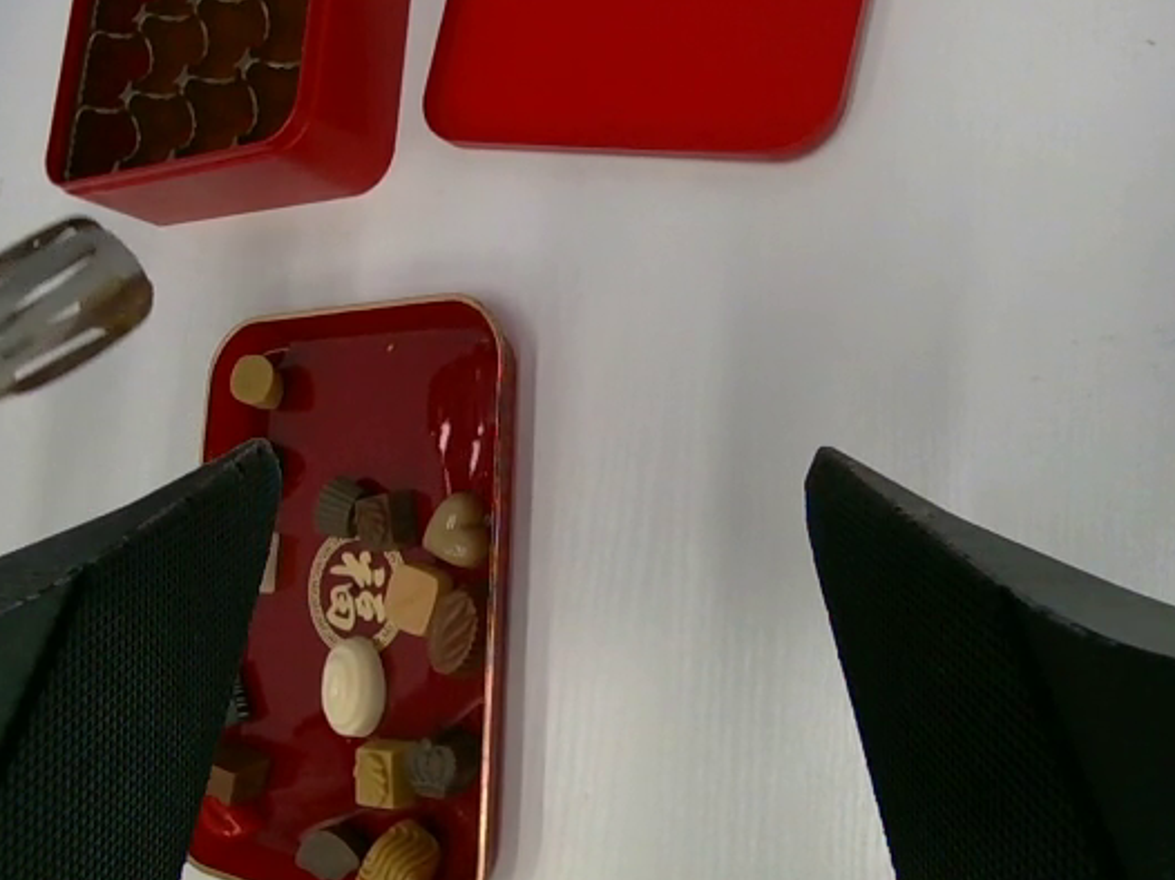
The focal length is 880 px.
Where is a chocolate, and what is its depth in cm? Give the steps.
Position in the image: (400, 865)
Opposite edges: (365, 859), (438, 859)
Size in pixels = 438 − 365 = 73 px
Actual size ≈ 2.7 cm
Depth = focal length × actual size ÷ size in pixels = 880 × 2.7 ÷ 73 = 32.5 cm
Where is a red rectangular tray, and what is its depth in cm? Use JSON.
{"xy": [231, 74], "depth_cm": 40.5}
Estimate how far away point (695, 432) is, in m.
0.312
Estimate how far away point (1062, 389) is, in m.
0.258
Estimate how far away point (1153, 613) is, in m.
0.082
